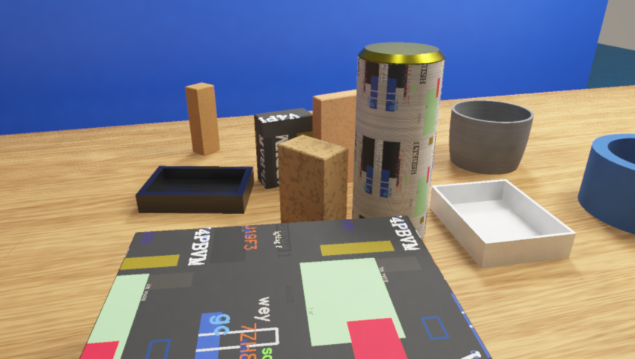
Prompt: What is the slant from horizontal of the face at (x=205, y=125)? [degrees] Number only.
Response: 90

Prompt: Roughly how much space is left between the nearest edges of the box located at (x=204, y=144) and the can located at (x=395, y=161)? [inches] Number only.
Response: 7.8

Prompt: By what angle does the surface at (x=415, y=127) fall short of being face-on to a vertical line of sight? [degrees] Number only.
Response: 90

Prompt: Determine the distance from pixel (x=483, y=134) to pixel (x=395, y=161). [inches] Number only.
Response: 6.6

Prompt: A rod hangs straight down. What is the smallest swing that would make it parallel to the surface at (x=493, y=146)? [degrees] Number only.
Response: 4

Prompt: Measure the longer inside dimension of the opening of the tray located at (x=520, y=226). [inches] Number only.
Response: 3.2

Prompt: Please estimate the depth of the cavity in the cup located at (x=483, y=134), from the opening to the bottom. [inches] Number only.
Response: 1.8

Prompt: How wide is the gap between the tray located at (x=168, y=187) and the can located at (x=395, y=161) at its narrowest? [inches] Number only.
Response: 3.4

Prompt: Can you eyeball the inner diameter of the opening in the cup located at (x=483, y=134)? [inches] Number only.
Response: 2.7

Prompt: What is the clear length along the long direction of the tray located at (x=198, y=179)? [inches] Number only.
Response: 2.9

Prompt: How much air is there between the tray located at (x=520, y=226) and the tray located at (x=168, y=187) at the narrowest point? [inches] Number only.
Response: 5.9

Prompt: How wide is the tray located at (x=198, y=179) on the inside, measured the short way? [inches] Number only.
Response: 1.8

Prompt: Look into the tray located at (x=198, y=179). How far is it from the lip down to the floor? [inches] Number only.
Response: 0.4

